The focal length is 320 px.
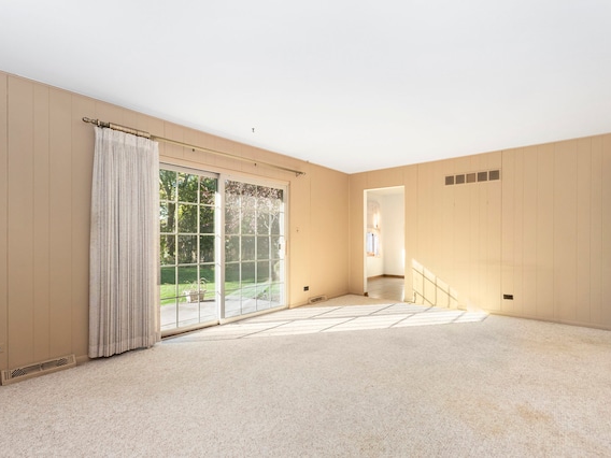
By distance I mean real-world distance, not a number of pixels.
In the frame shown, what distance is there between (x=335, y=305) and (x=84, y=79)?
4607 millimetres

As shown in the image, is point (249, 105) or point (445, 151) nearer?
point (249, 105)

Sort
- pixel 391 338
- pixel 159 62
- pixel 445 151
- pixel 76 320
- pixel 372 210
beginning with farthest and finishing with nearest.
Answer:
pixel 372 210, pixel 445 151, pixel 391 338, pixel 76 320, pixel 159 62

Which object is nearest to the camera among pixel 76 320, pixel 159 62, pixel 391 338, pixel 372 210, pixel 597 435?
pixel 597 435

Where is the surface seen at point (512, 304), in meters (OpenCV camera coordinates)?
(3.14, 1.15, 4.92)

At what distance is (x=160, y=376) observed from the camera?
2.79 meters

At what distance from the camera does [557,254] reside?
15.0 ft

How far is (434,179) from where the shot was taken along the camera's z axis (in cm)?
568

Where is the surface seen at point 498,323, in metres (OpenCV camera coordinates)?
(2.71, 1.32, 4.54)

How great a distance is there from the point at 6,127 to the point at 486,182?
593 centimetres

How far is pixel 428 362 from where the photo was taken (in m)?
3.10

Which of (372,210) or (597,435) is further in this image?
(372,210)

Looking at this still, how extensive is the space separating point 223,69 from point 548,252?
193 inches

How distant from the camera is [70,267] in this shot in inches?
120

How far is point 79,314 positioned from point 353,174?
523 centimetres

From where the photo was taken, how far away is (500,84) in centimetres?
287

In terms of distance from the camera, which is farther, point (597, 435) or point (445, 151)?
point (445, 151)

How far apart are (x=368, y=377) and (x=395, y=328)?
63.9 inches

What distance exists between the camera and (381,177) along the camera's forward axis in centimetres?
632

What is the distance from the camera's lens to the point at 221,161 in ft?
14.3

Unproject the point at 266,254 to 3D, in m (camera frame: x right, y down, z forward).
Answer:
(-0.63, 0.40, 5.14)

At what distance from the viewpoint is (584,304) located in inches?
172

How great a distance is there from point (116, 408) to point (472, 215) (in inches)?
208
